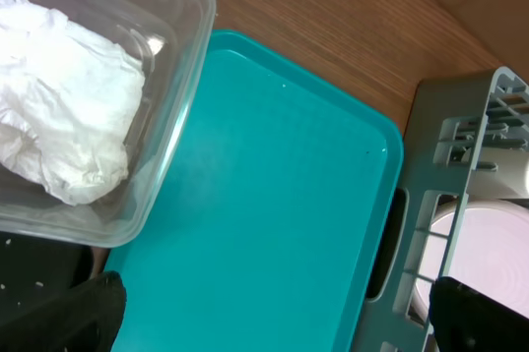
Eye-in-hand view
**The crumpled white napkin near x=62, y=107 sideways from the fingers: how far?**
left: 160 millimeters

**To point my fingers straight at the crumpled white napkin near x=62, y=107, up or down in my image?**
up

